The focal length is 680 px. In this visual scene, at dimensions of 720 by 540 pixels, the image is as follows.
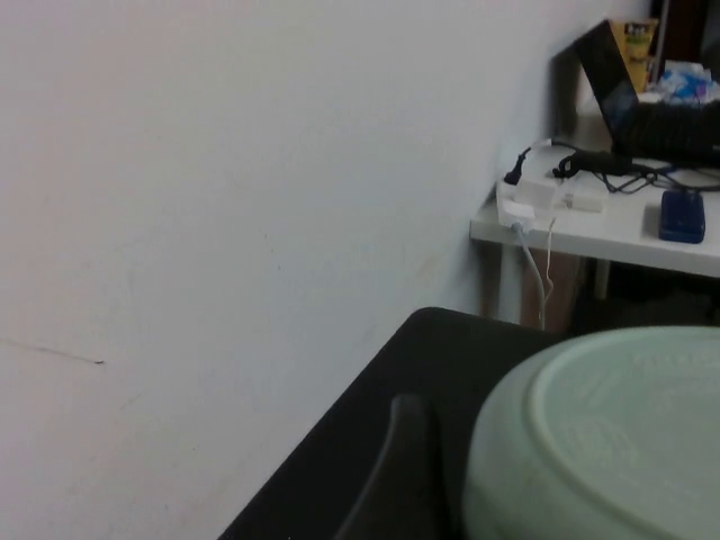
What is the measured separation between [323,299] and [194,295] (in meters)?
0.21

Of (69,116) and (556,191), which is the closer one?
(69,116)

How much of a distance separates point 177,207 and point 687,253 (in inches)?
32.49

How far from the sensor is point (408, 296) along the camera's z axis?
945 mm

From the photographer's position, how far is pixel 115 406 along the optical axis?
0.50 metres

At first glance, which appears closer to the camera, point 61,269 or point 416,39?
point 61,269

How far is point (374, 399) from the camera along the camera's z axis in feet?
2.61

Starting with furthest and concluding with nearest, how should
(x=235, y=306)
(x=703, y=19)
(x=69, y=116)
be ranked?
(x=703, y=19), (x=235, y=306), (x=69, y=116)

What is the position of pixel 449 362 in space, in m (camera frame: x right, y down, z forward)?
(0.105, 0.105, 0.831)

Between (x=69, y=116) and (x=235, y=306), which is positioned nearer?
(x=69, y=116)

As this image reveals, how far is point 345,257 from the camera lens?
0.76 meters

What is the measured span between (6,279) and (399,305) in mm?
584

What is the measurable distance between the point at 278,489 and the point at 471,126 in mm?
594

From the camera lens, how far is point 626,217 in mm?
1147

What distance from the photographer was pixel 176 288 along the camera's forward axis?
1.730 feet

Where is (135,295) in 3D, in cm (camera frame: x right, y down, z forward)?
(-16.3, 1.3, 49.2)

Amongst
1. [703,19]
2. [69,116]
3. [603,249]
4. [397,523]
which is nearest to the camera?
[397,523]

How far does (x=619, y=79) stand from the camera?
4.592 ft

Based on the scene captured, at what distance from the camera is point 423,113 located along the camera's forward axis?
0.86 m

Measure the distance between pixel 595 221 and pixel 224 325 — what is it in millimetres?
760

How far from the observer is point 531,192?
1.19 m

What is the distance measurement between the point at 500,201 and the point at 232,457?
0.67 metres

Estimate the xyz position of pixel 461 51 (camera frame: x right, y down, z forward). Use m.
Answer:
(0.132, -0.302, 0.919)
